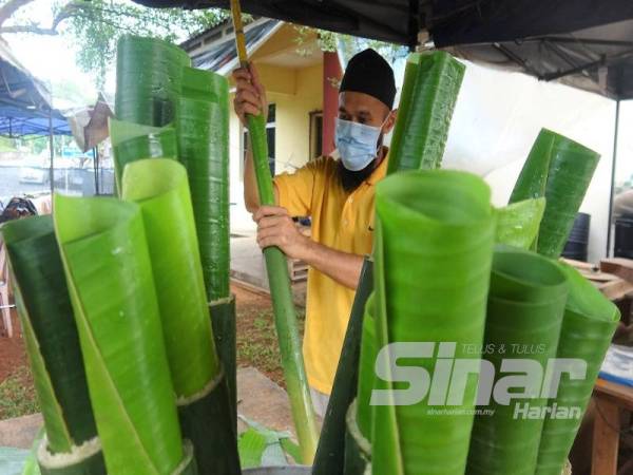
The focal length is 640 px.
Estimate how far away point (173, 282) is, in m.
0.68
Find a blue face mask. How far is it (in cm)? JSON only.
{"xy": [356, 144], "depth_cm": 175.8}
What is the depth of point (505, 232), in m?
0.70
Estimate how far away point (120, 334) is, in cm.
62.5
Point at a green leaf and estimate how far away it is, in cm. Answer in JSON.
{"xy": [175, 270], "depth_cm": 68.0}
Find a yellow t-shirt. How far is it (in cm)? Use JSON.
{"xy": [338, 234], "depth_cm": 192.8}
